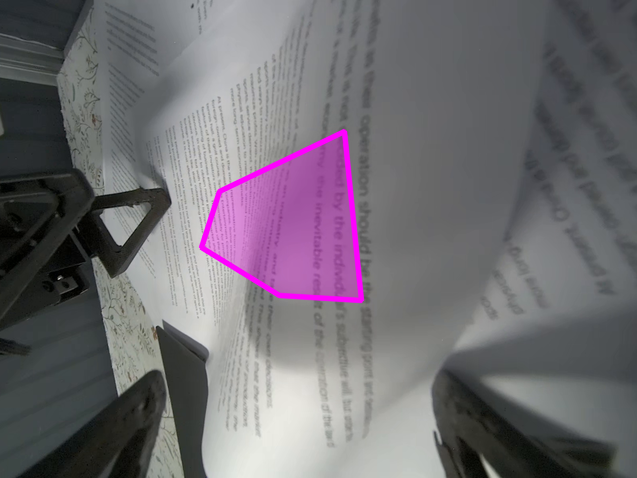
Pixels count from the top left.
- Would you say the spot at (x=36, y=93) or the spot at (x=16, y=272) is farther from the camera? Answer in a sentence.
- The spot at (x=36, y=93) is the more distant one.
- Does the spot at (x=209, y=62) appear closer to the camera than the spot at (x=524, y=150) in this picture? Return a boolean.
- False
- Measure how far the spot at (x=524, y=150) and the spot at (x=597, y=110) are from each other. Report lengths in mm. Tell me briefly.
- Looks like 14 millimeters.
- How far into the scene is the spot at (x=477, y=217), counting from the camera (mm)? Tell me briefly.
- 81 millimeters, roughly.
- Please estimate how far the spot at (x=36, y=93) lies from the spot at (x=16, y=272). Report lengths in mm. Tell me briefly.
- 533 millimeters
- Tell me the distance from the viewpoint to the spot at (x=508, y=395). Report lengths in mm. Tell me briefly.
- 86 millimeters.
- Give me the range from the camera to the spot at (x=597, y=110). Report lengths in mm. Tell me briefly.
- Maybe 64 millimeters.
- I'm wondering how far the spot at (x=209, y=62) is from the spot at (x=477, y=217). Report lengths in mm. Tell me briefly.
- Somewhere around 154 millimeters.
